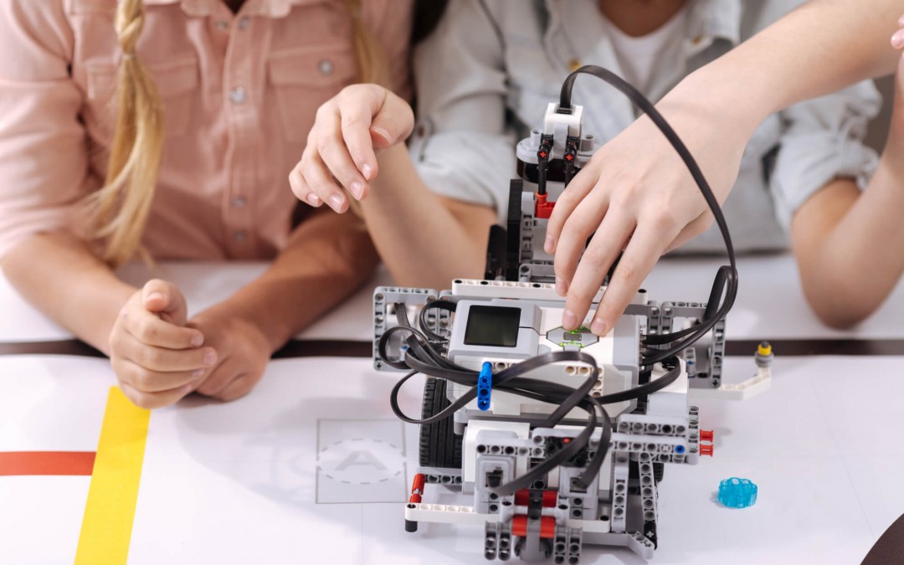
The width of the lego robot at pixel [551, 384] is 21 centimeters.
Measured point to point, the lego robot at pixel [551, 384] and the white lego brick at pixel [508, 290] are 8 centimeters apart.
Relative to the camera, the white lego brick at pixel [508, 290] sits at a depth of 89 centimeters.
